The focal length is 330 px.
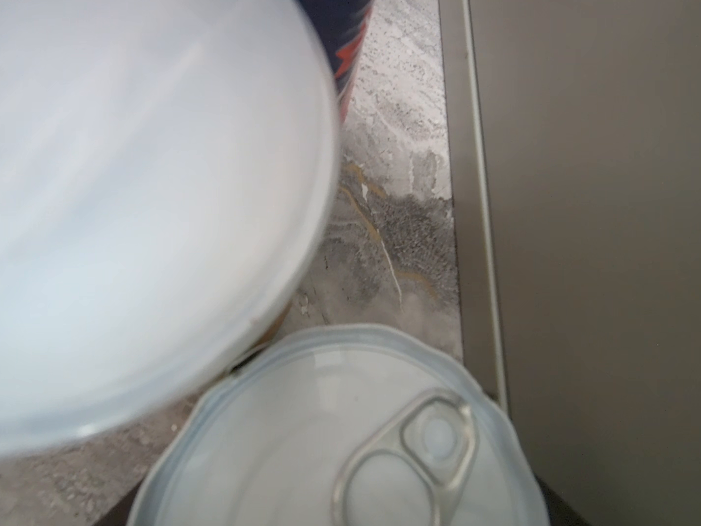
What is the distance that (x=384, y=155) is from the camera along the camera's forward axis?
15.1cm

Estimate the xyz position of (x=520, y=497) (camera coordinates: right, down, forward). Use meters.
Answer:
(0.033, 0.042, 0.064)

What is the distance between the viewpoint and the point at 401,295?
13.5 centimetres

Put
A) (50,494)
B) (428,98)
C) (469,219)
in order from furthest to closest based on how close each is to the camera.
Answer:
(428,98) > (469,219) > (50,494)

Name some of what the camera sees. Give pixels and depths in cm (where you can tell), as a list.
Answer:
- dark-blue tin (346, 32): 8.2 cm
- white-lidded can (334, 455)

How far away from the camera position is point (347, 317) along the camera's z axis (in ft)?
0.419

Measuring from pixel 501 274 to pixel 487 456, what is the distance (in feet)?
0.239

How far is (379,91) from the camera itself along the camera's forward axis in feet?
0.523

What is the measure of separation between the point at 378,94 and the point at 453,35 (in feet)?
0.155

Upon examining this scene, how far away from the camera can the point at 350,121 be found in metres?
0.151

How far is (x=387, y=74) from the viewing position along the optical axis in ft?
0.535

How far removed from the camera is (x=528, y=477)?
0.069 metres

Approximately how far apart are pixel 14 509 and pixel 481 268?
6.65 inches

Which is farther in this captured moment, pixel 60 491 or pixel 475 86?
pixel 475 86

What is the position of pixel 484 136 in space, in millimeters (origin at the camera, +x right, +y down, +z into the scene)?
(54, -47, 138)

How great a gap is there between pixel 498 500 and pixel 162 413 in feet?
0.327

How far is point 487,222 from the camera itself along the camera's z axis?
0.131 m

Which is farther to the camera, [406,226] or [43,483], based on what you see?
[406,226]
